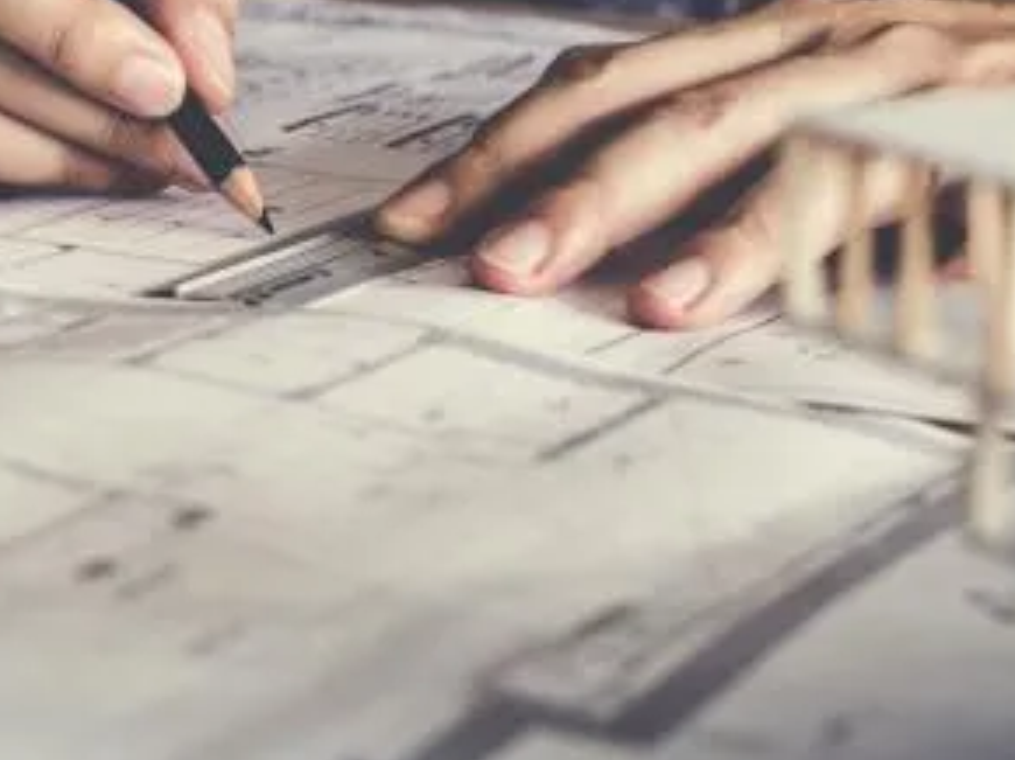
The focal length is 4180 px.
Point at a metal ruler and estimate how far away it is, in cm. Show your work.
Location: (299, 267)
Opposite edges: (155, 292), (421, 253)
Size in pixels = √((421 - 155)² + (292 - 253)²) = 269 px
Real size ≈ 5.0 cm
Distance from the camera = focal length × real size / size in pixels = 4180 × 5.0 / 269 = 77.7 cm
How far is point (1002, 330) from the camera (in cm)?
52.3
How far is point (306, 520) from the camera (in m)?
0.632
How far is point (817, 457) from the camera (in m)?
0.663
